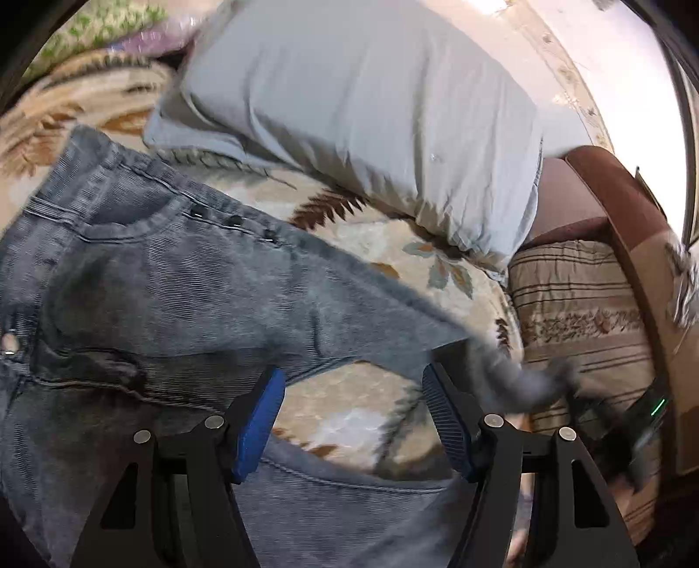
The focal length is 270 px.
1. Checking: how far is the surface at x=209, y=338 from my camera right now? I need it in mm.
around 141 millimeters
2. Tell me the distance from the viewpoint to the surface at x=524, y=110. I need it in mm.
around 253 millimeters
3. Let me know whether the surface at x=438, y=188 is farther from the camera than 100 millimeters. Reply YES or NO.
YES
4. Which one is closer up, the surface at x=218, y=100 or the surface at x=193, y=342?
the surface at x=193, y=342
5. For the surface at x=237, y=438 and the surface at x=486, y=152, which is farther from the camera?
the surface at x=486, y=152
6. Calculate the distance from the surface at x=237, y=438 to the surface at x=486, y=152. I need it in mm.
around 344 millimeters
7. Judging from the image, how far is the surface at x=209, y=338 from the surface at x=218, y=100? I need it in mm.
around 187 millimeters
